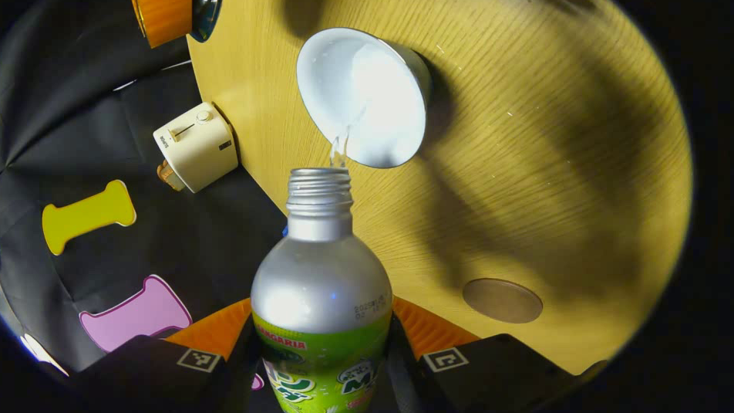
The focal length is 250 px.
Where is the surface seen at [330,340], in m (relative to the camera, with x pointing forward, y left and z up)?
(0.077, 0.011, -0.056)

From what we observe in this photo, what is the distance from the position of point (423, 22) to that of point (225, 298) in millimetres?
526

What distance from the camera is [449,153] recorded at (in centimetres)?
15.6

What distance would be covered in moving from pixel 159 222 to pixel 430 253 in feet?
1.757

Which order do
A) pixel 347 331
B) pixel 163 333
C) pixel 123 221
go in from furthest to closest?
pixel 123 221, pixel 163 333, pixel 347 331

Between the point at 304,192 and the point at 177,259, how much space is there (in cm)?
48.1

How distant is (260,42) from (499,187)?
0.275 meters

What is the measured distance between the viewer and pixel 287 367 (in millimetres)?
81

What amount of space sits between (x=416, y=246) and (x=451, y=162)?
0.132 metres

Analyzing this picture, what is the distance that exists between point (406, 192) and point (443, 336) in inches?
5.80

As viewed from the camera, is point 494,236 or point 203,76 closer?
point 494,236

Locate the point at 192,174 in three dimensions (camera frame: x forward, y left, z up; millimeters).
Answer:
(423, 361, 69)

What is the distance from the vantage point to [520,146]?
0.377ft

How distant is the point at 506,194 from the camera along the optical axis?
0.472 ft

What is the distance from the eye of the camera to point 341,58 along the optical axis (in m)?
0.116

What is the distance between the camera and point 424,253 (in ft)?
0.860

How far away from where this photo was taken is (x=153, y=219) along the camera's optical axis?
0.399m

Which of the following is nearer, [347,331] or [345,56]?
[347,331]

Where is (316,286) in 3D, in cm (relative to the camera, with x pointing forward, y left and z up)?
(8.1, 1.6, -3.1)

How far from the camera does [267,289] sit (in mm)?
84

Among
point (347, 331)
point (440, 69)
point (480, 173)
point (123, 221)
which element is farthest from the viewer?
point (123, 221)

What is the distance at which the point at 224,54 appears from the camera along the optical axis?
0.840 ft

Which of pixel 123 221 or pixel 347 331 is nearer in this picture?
pixel 347 331
